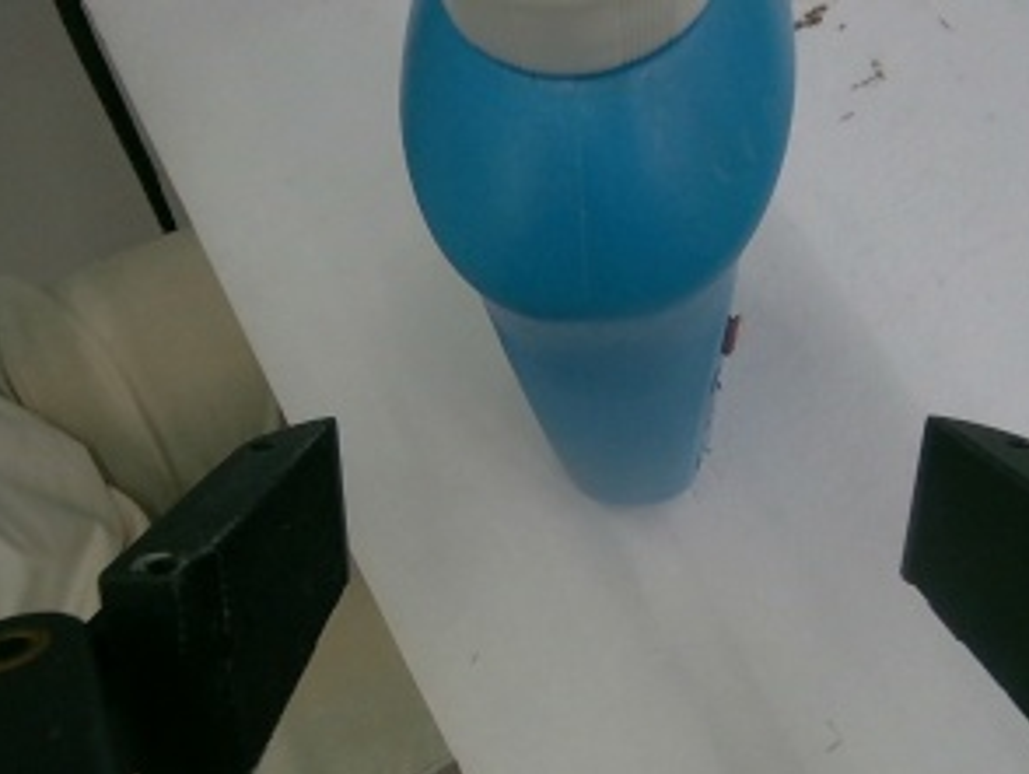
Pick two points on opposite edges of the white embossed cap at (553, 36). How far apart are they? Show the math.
Real span ≈ 2.2 cm
Edges: (467, 36), (673, 36)
Span in the image = 673 − 467 = 206 px
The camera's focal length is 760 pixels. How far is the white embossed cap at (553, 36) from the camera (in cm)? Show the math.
Depth = focal length × real span ÷ span in the image = 760 × 2.2 ÷ 206 = 8.1 cm
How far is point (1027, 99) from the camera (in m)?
0.260
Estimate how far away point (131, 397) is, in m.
0.414
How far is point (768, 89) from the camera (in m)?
0.089
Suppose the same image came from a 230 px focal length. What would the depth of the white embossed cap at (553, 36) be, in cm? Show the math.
Depth = focal length × real span ÷ span in the image = 230 × 2.2 ÷ 206 = 2.5 cm
